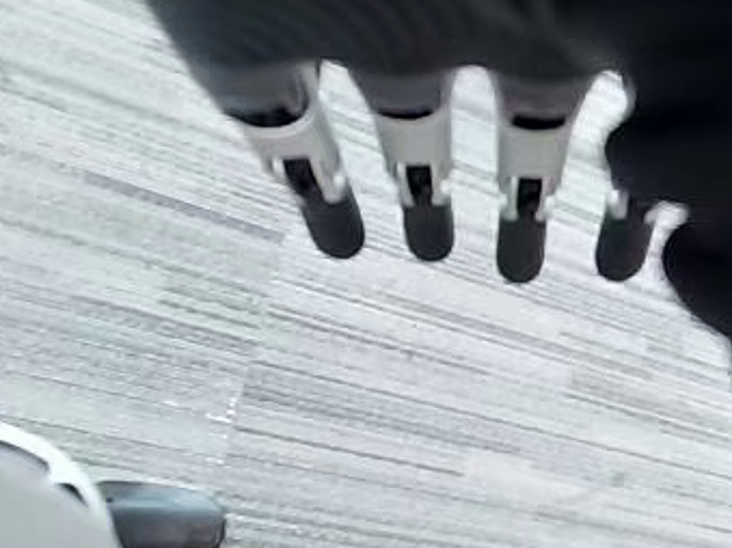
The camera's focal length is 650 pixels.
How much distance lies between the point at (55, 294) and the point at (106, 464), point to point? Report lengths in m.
0.138

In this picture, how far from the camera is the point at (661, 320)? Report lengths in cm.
66.9

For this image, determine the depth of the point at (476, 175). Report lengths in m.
0.672

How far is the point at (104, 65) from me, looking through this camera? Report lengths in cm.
62.7

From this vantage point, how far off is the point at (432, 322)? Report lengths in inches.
24.5

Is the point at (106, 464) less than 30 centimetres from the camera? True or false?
False

